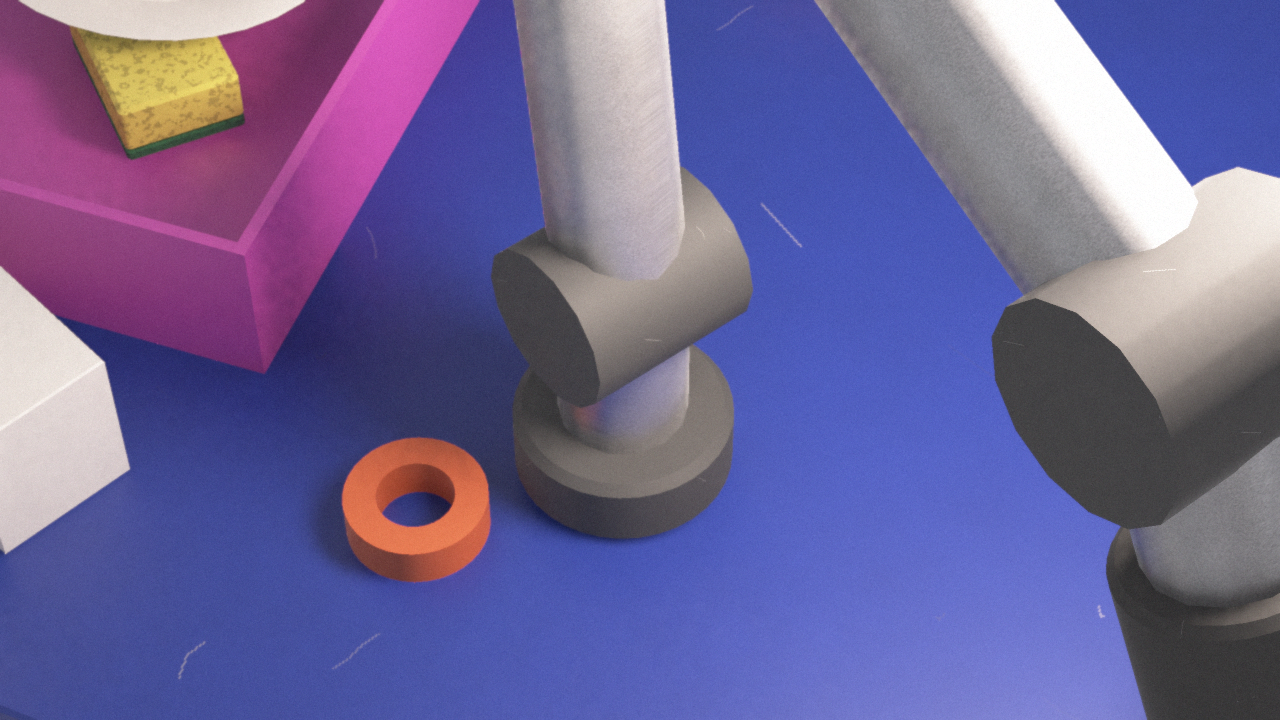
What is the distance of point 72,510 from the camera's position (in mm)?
1120

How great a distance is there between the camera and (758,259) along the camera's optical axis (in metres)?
1.21

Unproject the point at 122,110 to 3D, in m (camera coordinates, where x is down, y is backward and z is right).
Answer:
(-0.111, -1.220, -0.230)

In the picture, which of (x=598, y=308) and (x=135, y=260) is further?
(x=135, y=260)

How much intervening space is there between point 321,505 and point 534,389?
0.10 meters

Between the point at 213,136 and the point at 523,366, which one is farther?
the point at 213,136

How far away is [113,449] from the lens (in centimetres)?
111.7

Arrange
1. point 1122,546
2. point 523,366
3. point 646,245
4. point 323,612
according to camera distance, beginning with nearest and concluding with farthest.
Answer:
point 1122,546, point 646,245, point 323,612, point 523,366

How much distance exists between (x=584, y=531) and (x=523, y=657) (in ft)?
0.20

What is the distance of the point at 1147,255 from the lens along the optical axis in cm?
70.3

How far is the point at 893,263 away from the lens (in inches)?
47.45

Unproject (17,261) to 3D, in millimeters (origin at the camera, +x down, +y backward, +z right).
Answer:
(-42, -1167, -265)

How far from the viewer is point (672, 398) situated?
3.547 feet

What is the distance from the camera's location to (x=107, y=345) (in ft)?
3.86

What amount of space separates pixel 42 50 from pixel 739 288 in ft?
1.37

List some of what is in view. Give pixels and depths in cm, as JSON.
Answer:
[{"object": "sponge", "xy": [161, 88], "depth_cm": 122.8}]

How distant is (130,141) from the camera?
1.23 metres

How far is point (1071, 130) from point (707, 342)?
471 millimetres
